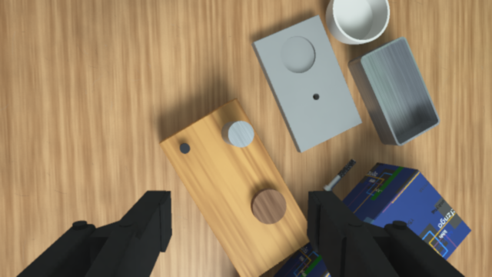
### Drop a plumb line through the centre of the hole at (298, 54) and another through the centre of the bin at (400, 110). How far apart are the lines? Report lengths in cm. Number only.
10

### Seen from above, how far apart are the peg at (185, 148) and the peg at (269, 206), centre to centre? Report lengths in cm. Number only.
8

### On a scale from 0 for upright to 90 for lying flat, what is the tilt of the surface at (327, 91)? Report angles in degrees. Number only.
90

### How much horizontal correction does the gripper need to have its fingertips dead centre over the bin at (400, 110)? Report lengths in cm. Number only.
19

